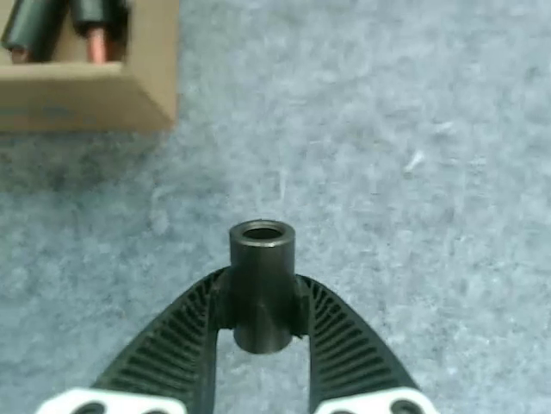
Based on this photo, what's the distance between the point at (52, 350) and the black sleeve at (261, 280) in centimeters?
11.2

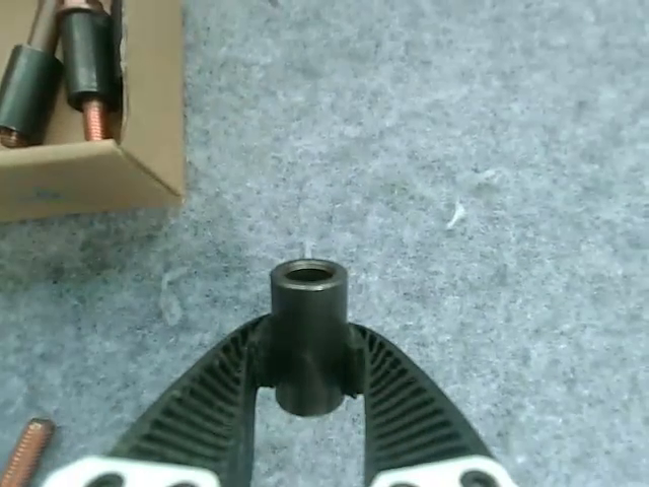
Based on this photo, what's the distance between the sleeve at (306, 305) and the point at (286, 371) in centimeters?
1.9

